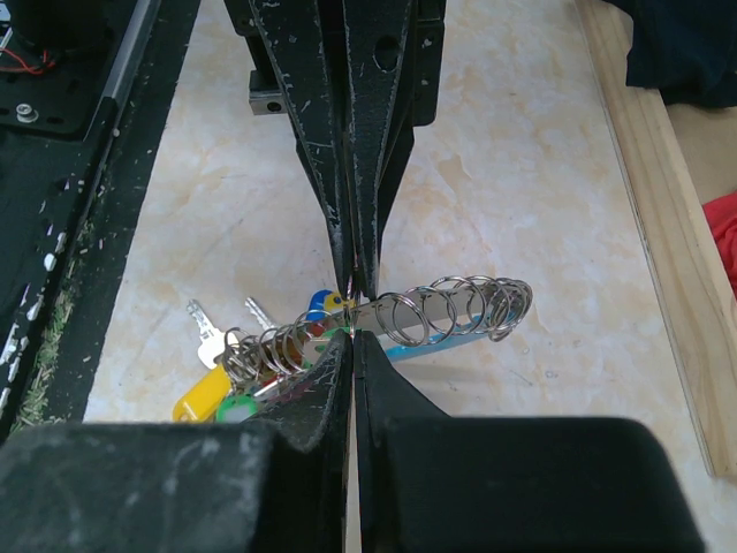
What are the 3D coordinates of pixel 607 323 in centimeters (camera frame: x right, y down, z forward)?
(19.7, 3.5, 36.9)

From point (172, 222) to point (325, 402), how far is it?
27.9 centimetres

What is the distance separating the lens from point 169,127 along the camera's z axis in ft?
1.172

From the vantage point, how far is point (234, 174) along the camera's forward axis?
0.352 metres

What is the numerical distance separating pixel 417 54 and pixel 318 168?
0.180ft

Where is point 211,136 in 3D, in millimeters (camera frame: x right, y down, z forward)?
(-127, -116, 362)

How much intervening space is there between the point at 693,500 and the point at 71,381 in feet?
1.422

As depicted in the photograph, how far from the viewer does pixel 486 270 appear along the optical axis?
36.5 centimetres

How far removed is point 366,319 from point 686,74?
43.0 centimetres

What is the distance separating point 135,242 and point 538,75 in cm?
43.5

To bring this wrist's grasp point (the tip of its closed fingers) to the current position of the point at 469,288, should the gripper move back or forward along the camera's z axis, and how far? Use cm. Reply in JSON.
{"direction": "forward", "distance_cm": 2.6}

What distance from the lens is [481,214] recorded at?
1.274 feet

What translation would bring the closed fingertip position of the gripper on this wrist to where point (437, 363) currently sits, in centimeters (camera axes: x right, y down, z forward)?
(5.3, 3.9, 17.4)

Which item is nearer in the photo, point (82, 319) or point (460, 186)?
point (82, 319)

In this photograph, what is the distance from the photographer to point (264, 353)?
217 mm

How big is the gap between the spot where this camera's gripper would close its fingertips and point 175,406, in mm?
176

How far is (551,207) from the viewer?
40.9cm

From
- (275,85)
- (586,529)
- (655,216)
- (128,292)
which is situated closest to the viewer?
(586,529)

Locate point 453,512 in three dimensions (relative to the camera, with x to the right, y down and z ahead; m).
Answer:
(0.006, 0.016, 0.030)

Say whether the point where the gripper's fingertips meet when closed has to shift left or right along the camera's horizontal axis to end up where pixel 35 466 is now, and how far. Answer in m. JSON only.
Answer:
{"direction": "left", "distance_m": 0.020}

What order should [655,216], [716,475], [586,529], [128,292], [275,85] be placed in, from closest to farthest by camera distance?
[586,529] → [275,85] → [128,292] → [716,475] → [655,216]

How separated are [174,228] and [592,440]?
0.332m

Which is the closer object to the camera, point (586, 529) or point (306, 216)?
point (586, 529)

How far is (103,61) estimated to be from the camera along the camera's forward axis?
358mm

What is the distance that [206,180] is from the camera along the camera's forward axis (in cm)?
34.5

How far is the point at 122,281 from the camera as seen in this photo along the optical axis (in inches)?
11.76

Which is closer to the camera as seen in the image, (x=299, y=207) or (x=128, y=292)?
(x=128, y=292)
